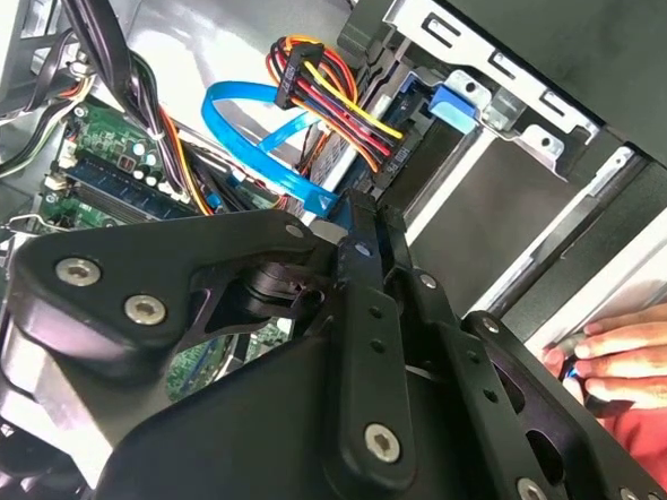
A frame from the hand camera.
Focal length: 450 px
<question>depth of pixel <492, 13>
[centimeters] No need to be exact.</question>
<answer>13 centimeters.</answer>
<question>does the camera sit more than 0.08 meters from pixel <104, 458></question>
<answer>No.</answer>
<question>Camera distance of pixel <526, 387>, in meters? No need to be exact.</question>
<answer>0.10 meters.</answer>
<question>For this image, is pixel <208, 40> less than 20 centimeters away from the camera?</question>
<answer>No.</answer>
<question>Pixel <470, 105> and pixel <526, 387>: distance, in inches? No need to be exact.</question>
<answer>4 inches.</answer>
